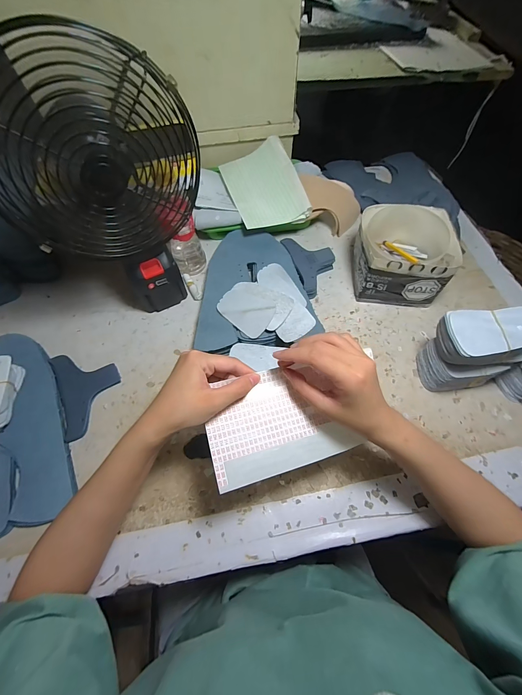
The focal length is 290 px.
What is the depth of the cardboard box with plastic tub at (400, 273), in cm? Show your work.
Opposite edges: (352, 257), (462, 256)
True size ~ 19.0 cm
Size in the image = sqrt((462 - 352)**2 + (257 - 256)**2) = 110 px
Depth = focal length * true size / size in the image = 290 * 19.0 / 110 = 50.1 cm
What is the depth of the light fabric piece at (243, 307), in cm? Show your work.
Opposite edges: (227, 291), (267, 326)
True size ~ 8.5 cm
Size in the image = sqrt((267 - 227)**2 + (326 - 291)**2) = 53 px
Depth = focal length * true size / size in the image = 290 * 8.5 / 53 = 46.5 cm
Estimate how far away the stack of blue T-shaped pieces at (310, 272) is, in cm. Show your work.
Opposite edges: (284, 238), (314, 297)
True size ~ 12.3 cm
Size in the image = sqrt((314 - 284)**2 + (297 - 238)**2) = 66 px
Depth = focal length * true size / size in the image = 290 * 12.3 / 66 = 54.0 cm
